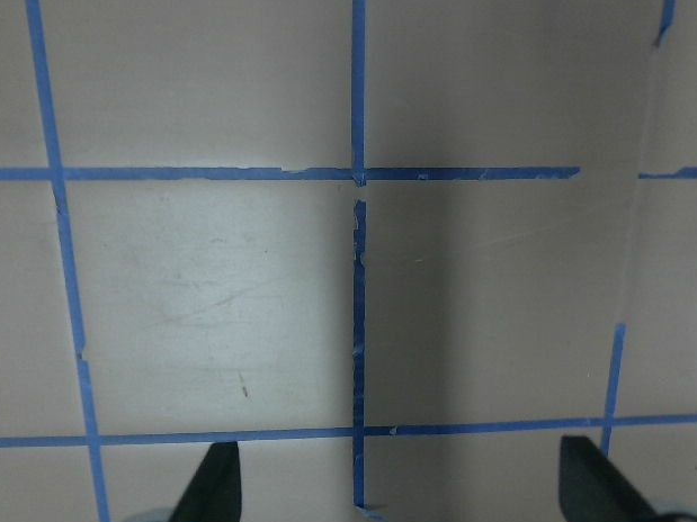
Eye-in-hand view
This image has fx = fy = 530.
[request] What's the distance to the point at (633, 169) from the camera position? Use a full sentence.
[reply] The depth at the point at (633, 169) is 0.435 m.
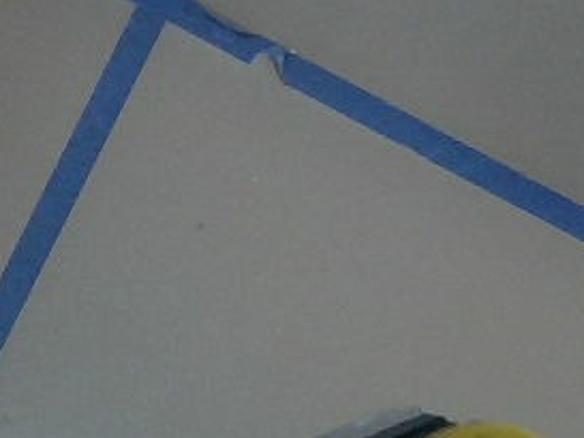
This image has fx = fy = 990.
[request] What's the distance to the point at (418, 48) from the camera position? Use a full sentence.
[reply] The depth at the point at (418, 48) is 0.317 m.
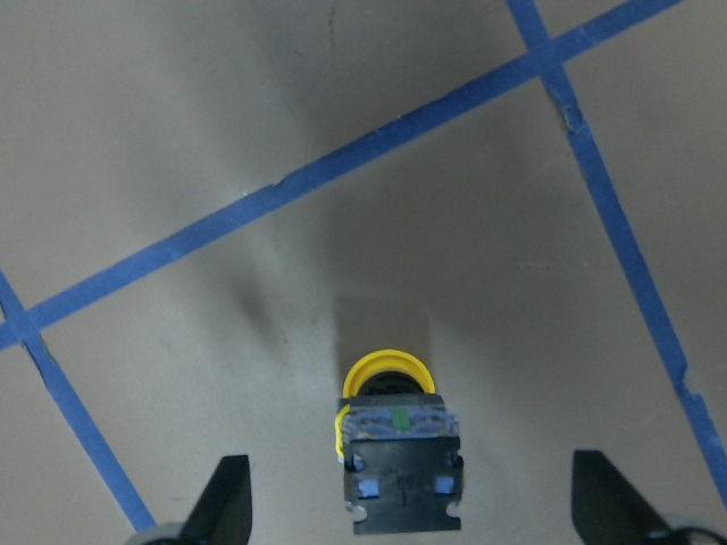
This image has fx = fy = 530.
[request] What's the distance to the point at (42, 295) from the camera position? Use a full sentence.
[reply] The depth at the point at (42, 295) is 0.225 m.
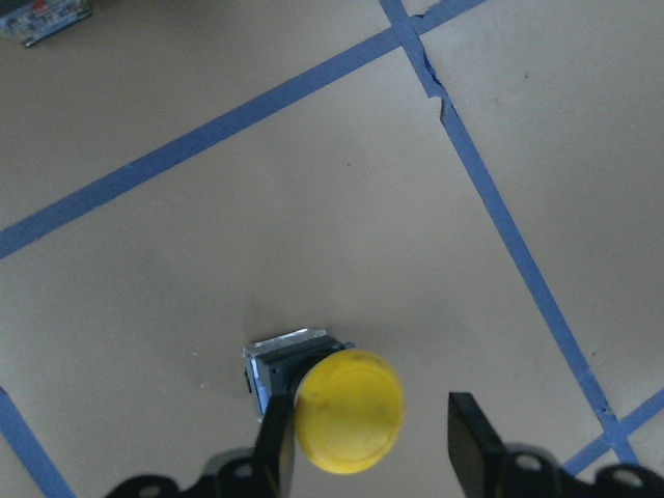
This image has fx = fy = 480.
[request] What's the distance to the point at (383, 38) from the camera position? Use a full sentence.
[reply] The depth at the point at (383, 38) is 0.239 m.
